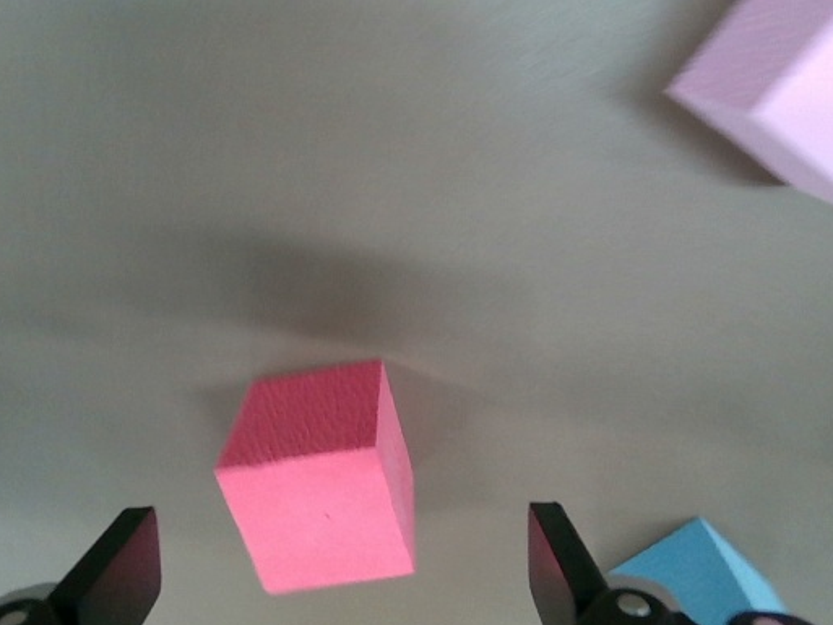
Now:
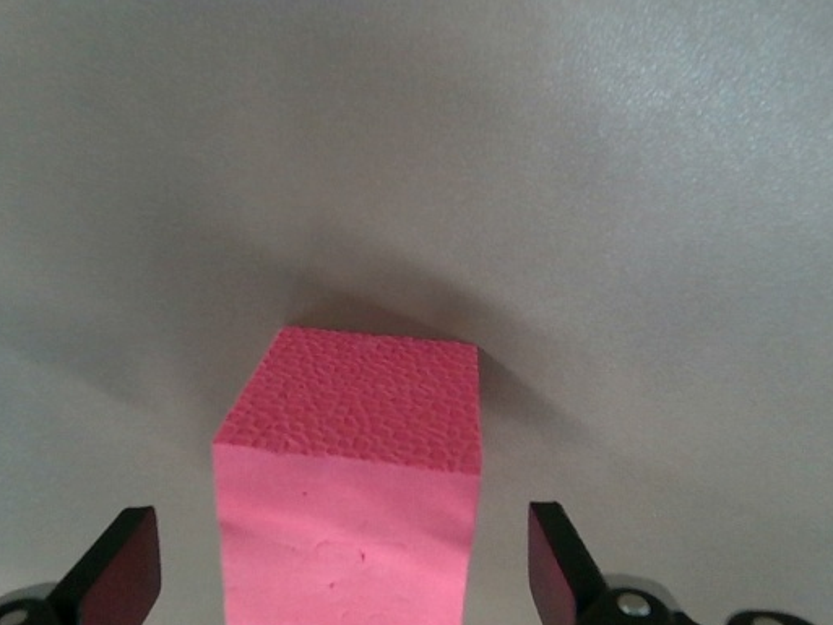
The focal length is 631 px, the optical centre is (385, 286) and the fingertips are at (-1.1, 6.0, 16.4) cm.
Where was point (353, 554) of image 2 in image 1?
[322, 517]
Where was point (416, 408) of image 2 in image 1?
[339, 415]
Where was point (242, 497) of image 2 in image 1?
[242, 499]
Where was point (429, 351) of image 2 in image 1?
[349, 373]
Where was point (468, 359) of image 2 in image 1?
[375, 372]
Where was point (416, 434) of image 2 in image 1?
[338, 432]
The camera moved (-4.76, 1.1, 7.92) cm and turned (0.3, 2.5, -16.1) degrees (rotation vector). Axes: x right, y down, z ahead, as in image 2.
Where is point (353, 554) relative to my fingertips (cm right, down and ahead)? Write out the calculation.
Match in image 1: (322, 517)
Lens distortion: small
Corrected for the turn = (322, 517) rotated by (-0.3, -2.5, 16.1) degrees = (231, 492)
Disparity in x = 231 - 353 = -122 px
Pixels from centre = 231 - 385 = -154 px
Depth = (focal length * move right - pixels from centre * move ahead) / disparity = (631 * (-4.76) - (-154) * 7.92) / (-122) = (-3003.56 - (-1219.68)) / (-122) = -1783.88 / (-122) = 14.6 cm
Right of the camera = (x - centre x) * depth / focal length = (353 - 385) * 14.6 / 631 = -0.7 cm
Down from the camera = (y - centre y) * depth / focal length = (554 - 286) * 14.6 / 631 = 6.2 cm
From the fingertips = (right, down, depth) - fingertips = (-0.7, 6.2, 14.6) - (-1.1, 6.0, 16.4) = (0.4, 0.2, -1.8) cm
Would the fingertips close on that exact spot? yes
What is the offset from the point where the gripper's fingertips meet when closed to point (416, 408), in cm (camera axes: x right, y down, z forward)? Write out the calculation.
Match in image 1: (339, 415)
Lens distortion: small
Corrected for the turn = (339, 415) rotated by (-0.3, -2.5, 16.1) degrees = (277, 397)
Disparity in x = 277 - 416 = -139 px
Pixels from centre = 277 - 385 = -108 px
Depth = (focal length * move right - pixels from centre * move ahead) / disparity = (631 * (-4.76) - (-108) * 7.92) / (-139) = (-3003.56 - (-855.36)) / (-139) = -2148.2 / (-139) = 15.5 cm
Right of the camera = (x - centre x) * depth / focal length = (416 - 385) * 15.5 / 631 = 0.8 cm
Down from the camera = (y - centre y) * depth / focal length = (408 - 286) * 15.5 / 631 = 3.0 cm
From the fingertips = (right, down, depth) - fingertips = (0.8, 3.0, 15.5) - (-1.1, 6.0, 16.4) = (1.9, -3.0, -0.9) cm
Would the fingertips close on that exact spot? no
